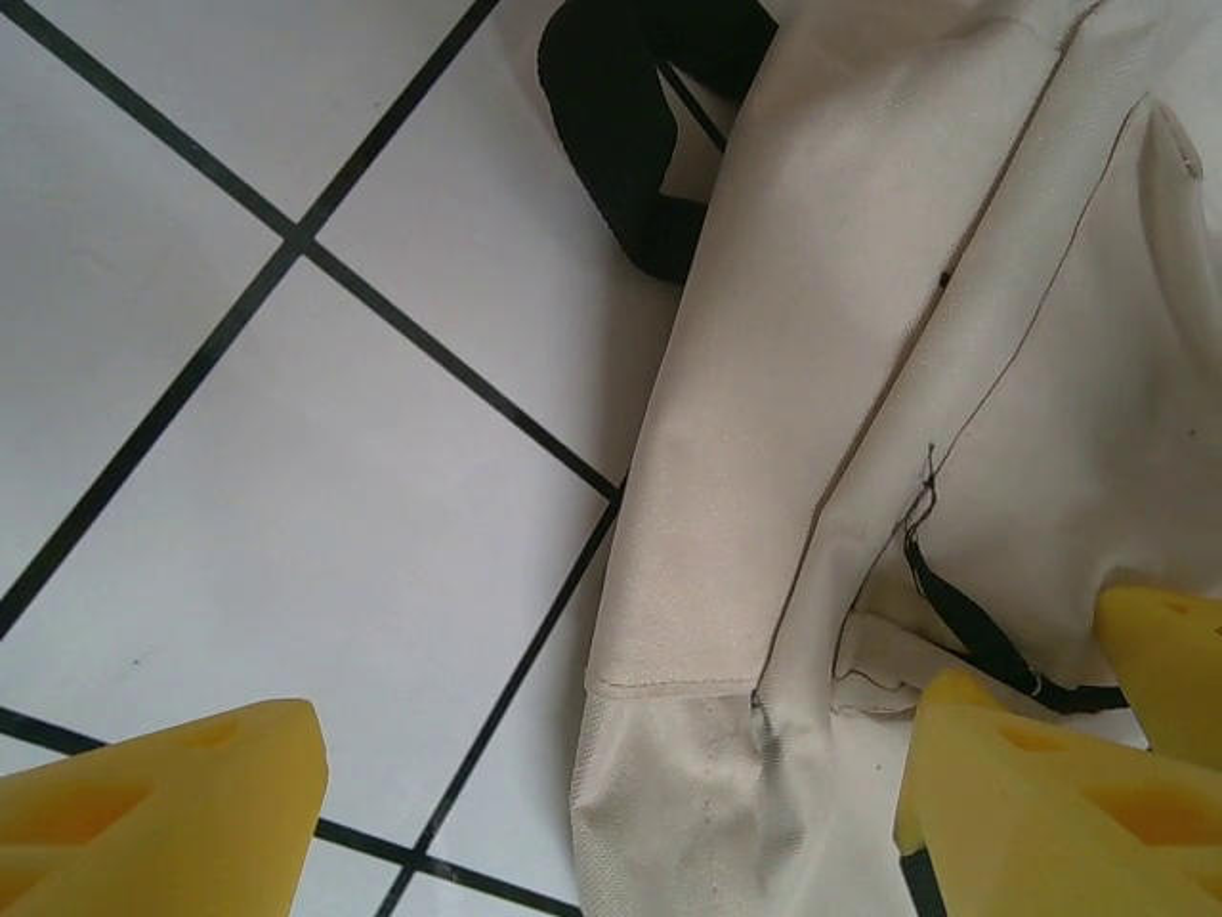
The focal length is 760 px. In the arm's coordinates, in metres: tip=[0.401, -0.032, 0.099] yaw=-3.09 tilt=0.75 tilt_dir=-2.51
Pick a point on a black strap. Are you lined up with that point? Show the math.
Black strap: at (604, 46)
Going straight down, the gripper lands at: (364, 595)
Offset right in the picture ≈ 0.044 m
Offset up in the picture ≈ 0.117 m
Picture right, in the arm's axes = (cos(yaw), sin(yaw)) = (cos(-3.09), sin(-3.09)) = (-0.999, -0.052)
Picture up, in the arm's axes = (-sin(yaw), cos(yaw)) = (0.052, -0.999)
Move = offset right * picture right + offset up * picture up = 0.044 * (-0.999, -0.052) + 0.117 * (0.052, -0.999) = (-0.038, -0.119) m
Target = tip + move = (0.401, -0.032) + (-0.038, -0.119) = (0.363, -0.151) m
Length of the move = sqrt((-0.038)^2 + (-0.119)^2) = 0.125 m
Lined up (within 0.02 m)? 0.125 >= 0.02, so no
